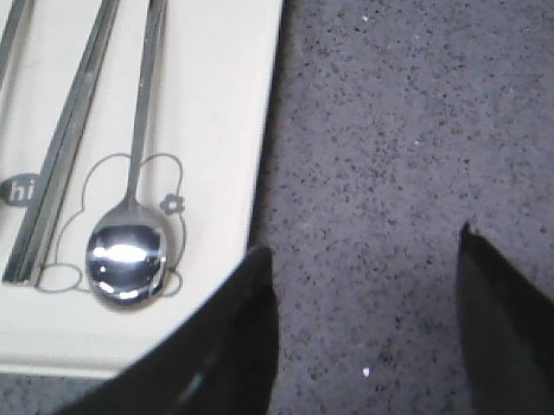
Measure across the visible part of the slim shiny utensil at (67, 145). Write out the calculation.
Real size ≈ 16.4 cm
Opposite edges: (18, 284), (119, 0)
Size in the image = √((119 - 18)² + (284 - 0)²) = 301 px
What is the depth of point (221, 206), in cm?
28.0
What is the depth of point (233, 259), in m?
0.26
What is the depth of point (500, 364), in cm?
8.5
